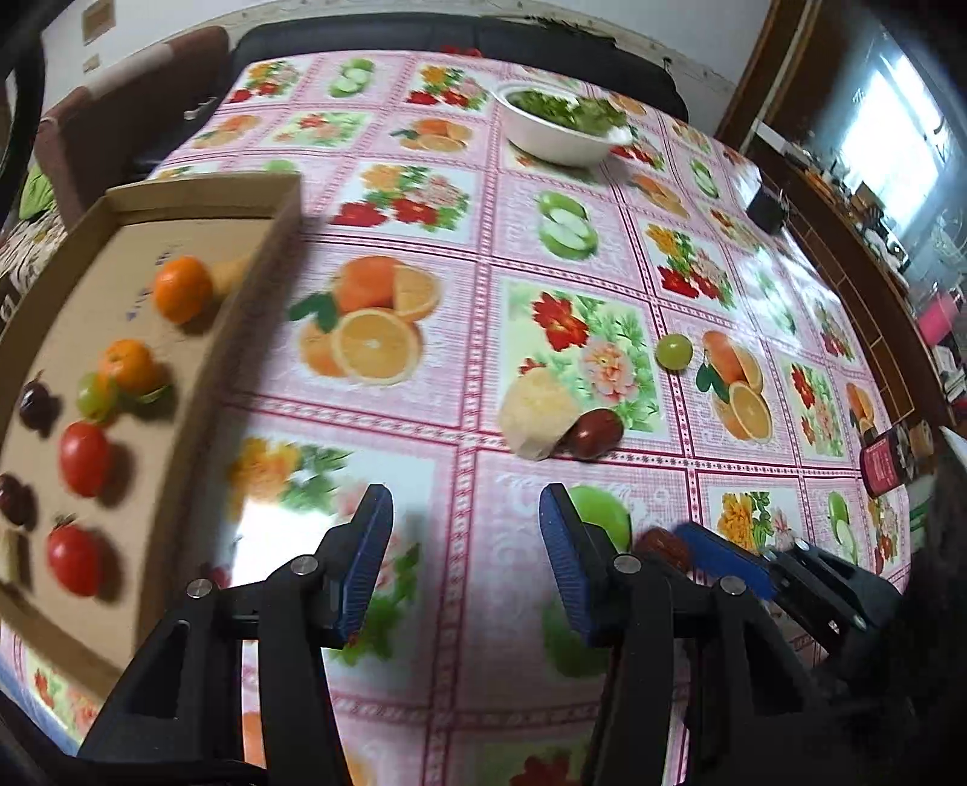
Operator: The green grape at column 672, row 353 or the pale banana chunk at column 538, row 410: which is more compact in the real world?
Robot: The green grape.
Operator: On the image's horizontal axis, does the green grape fall left or right of the cardboard tray at column 219, row 203?
Robot: Right.
Operator: Compared with the pale banana chunk, is the cardboard tray at column 219, row 203 further right or left in the photo?
Robot: Left.
Operator: For moving the pale banana chunk to the cardboard tray at column 219, row 203, state the direction in the image: up or down.
Robot: Up.
Operator: In this photo, which way must the green grape travel vertically to reach the cardboard tray at column 219, row 203: up or down?
Robot: Up.
